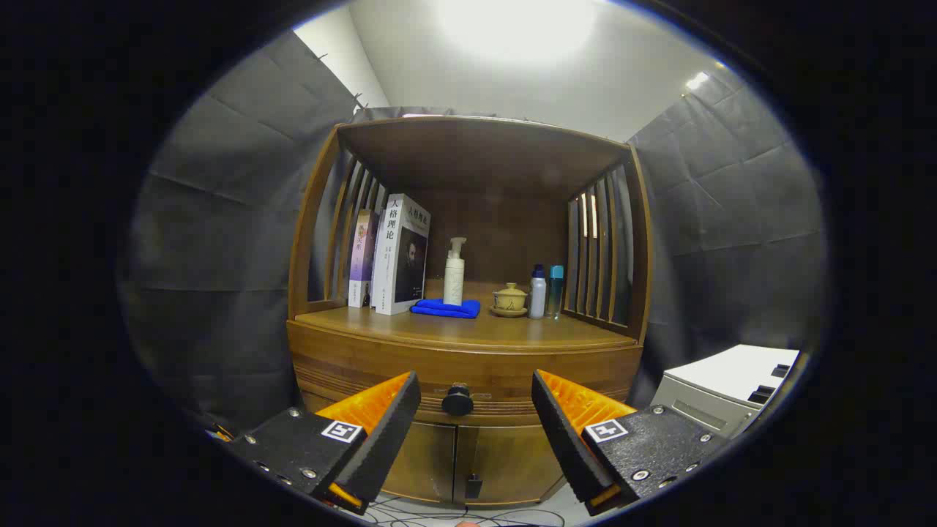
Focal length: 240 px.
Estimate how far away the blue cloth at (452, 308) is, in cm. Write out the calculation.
True size: about 17.0 cm
Edge pixels: (411, 307), (480, 309)
Size in pixels = sqrt((480 - 411)^2 + (309 - 307)^2) = 69 px
Depth = focal length * true size / size in pixels = 240 * 17.0 / 69 = 59.1 cm
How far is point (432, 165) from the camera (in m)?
0.56
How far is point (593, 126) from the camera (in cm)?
150.8
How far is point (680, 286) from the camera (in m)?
0.83
